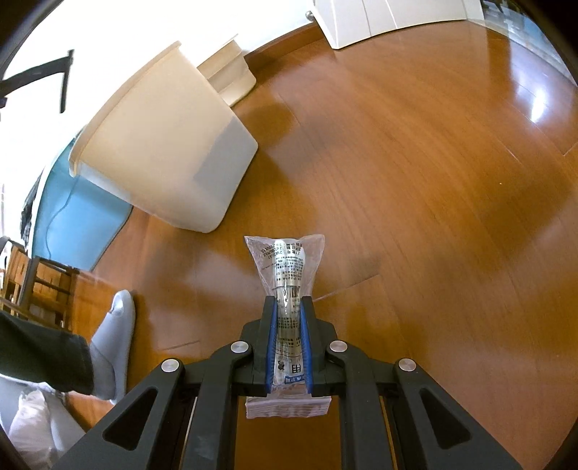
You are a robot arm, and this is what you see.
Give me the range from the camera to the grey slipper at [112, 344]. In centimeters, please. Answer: The distance between the lens and the grey slipper at [112, 344] is 35.1 cm.
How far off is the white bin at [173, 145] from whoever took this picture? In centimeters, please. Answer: The z-distance from the camera to the white bin at [173, 145] is 25.2 cm.
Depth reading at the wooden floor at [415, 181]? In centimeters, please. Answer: The depth of the wooden floor at [415, 181] is 22.1 cm.
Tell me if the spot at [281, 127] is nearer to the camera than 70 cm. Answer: Yes
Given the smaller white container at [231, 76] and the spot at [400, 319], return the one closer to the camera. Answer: Looking at the smaller white container at [231, 76] and the spot at [400, 319], the camera sits closer to the spot at [400, 319].
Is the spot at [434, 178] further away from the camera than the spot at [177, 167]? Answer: No
